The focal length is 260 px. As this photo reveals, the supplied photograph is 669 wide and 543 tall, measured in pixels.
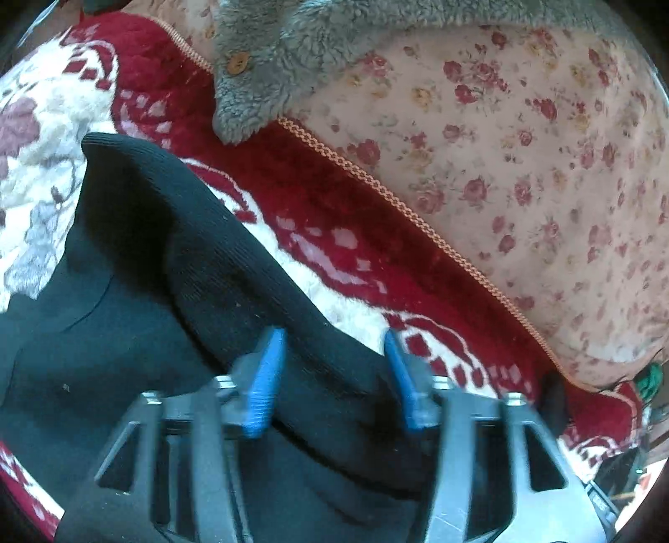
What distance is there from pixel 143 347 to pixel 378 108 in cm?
26.0

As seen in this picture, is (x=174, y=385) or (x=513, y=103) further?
(x=513, y=103)

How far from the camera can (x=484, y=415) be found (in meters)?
0.062

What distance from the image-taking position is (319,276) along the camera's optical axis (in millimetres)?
195

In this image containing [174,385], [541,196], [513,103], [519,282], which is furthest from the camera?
[519,282]

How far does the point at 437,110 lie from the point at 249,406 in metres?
0.268

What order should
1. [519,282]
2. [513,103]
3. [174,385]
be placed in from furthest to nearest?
[519,282] > [513,103] > [174,385]

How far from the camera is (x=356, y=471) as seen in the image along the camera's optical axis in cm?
10.4

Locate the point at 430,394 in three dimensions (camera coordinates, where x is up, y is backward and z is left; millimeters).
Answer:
(-40, -74, -33)

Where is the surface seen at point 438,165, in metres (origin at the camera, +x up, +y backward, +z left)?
(0.104, -0.216, -0.104)

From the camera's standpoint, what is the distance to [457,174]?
0.216 meters

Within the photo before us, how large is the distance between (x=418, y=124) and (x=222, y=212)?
0.198m

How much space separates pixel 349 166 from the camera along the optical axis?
0.766 ft

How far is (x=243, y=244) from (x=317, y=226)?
127 millimetres

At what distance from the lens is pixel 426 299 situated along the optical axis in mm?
243

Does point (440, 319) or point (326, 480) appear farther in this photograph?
point (440, 319)

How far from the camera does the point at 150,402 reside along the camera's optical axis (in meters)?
0.062

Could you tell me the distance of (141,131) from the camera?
193 mm

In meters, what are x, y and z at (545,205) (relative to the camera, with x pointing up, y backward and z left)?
(0.076, -0.203, -0.235)

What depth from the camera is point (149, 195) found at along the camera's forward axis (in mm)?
106

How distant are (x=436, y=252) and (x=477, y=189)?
0.079 meters

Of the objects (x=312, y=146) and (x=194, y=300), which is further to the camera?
(x=312, y=146)
